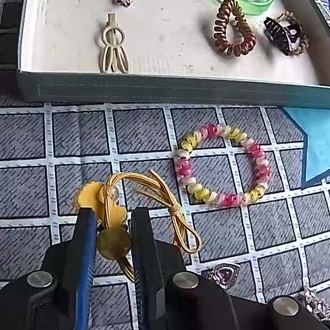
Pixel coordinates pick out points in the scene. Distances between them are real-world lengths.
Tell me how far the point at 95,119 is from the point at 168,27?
0.110 metres

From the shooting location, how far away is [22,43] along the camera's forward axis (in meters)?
0.190

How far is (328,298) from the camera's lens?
219 millimetres

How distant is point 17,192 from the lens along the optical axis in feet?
0.617

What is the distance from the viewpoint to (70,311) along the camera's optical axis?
7.1 cm

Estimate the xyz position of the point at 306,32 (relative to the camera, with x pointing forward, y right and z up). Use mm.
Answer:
(313, 162, 141)

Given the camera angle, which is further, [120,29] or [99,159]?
[120,29]

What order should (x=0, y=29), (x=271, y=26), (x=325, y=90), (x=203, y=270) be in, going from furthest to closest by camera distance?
(x=271, y=26) > (x=325, y=90) > (x=0, y=29) > (x=203, y=270)

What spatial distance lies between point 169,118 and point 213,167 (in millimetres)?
48

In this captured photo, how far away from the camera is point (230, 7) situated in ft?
0.850

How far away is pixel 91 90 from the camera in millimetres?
205

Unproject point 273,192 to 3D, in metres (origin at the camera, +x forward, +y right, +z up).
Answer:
(0.237, 0.083, -0.021)

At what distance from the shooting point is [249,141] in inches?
9.41

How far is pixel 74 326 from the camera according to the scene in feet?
0.223

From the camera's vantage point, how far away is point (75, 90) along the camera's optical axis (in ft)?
0.665

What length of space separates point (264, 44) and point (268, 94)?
0.077m

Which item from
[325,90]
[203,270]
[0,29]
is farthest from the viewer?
[325,90]

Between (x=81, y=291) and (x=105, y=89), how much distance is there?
0.155 m

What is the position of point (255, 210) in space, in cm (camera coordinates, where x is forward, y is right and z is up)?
(22.7, 6.6, -3.4)

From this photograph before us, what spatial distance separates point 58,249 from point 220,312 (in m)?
0.052

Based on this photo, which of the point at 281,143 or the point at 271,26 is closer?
the point at 281,143

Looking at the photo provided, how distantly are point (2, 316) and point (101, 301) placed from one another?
12.7cm
